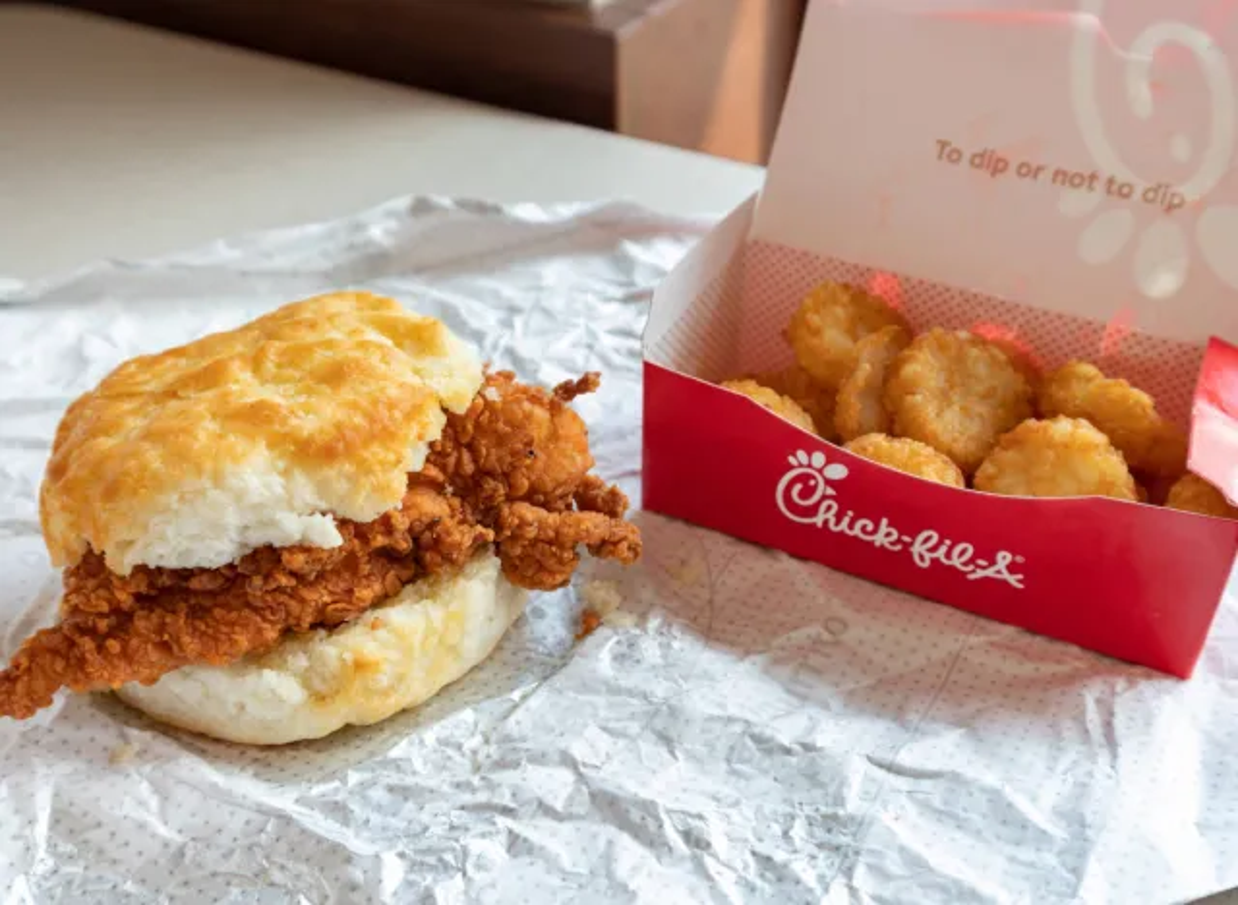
At what distance from the camera does the spot at pixel column 523, row 515 appear? Round it.
about 16 in
How far does the biscuit top half lie from the point of view of this shot? Round it.
about 15 in
How far does the spot at pixel column 97, row 536 lie from the point of view of this shot? Round it.
about 15 in
Give me the range from the camera to the spot at pixel column 1149, row 606. Round it.
about 16 in
the depth at the spot at pixel column 171, row 229? Round it.
about 23 in
How far is the spot at pixel column 523, row 515 to the biscuit top half at column 256, row 436? Round it.
about 2 in
